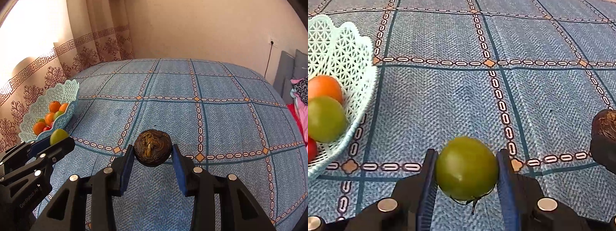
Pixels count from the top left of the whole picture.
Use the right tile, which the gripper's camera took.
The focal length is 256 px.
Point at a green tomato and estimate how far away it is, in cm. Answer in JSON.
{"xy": [466, 168], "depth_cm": 10.5}
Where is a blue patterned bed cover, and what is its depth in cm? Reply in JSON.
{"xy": [510, 78], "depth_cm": 27.3}
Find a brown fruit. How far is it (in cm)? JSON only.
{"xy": [613, 127], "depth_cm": 15.3}
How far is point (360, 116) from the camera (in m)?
0.140
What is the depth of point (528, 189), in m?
0.090
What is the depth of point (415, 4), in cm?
38.2
